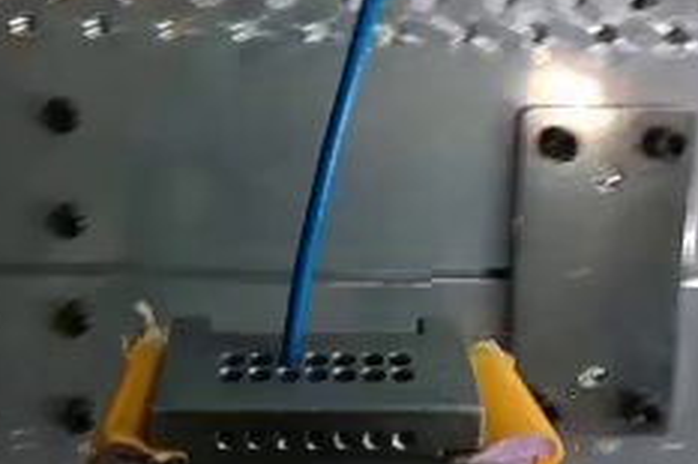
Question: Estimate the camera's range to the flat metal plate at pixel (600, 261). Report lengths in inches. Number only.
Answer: 10.4

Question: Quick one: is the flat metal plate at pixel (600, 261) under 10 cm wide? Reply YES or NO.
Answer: YES

